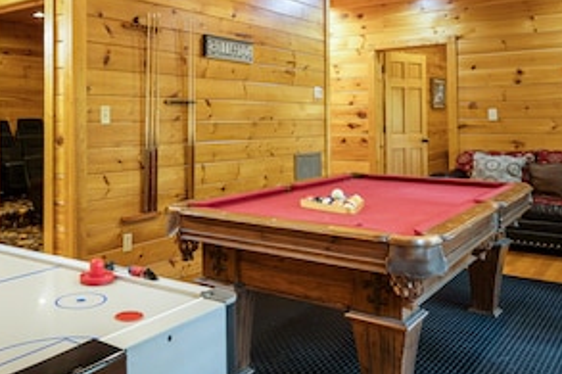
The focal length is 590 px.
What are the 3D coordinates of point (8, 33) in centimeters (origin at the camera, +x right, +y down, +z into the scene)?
(-307, -172, 612)

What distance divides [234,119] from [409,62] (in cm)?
358

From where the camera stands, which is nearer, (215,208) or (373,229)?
(373,229)

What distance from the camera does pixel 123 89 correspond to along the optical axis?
3.64 m

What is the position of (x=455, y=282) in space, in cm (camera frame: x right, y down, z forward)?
(116, 64, 442)

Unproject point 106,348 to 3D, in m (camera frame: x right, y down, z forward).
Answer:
(-0.27, 0.25, 0.90)

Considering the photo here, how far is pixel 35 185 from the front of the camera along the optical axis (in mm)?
5774

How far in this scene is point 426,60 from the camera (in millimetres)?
8120

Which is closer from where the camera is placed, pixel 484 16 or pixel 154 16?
pixel 154 16

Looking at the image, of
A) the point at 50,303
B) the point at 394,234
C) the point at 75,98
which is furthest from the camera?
the point at 75,98

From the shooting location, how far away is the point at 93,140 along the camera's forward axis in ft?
11.3

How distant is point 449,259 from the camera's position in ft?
7.16

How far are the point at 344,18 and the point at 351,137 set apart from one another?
1450 mm

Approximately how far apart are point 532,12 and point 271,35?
9.07 ft

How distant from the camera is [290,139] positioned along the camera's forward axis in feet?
17.6

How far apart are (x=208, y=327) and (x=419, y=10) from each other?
6190mm

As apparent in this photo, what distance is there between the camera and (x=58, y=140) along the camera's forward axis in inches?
133

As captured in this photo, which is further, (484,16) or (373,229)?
(484,16)

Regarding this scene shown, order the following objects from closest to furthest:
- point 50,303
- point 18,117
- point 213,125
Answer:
1. point 50,303
2. point 213,125
3. point 18,117

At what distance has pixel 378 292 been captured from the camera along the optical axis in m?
2.18

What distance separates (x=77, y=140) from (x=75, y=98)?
9.8 inches

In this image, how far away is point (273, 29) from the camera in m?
5.10

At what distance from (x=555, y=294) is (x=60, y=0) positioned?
370 cm
